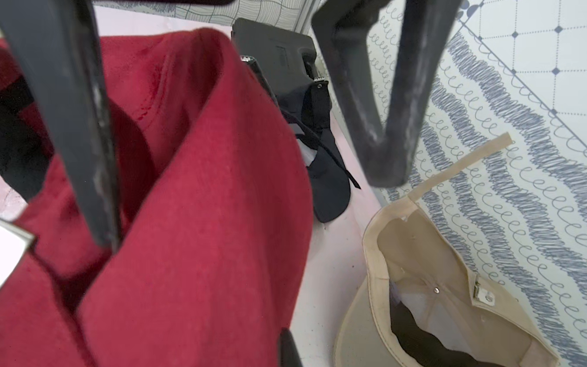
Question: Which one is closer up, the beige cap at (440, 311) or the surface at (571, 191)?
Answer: The surface at (571, 191).

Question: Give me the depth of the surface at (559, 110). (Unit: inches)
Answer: The surface at (559, 110) sits about 14.9 in away.

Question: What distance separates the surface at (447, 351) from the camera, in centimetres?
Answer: Close to 42.3 cm.

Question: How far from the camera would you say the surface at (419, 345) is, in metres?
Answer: The camera is 0.416 m from the surface at (419, 345).

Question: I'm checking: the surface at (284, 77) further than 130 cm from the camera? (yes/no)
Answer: no

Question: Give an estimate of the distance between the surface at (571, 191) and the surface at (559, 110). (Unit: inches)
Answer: About 3.5 in apart.

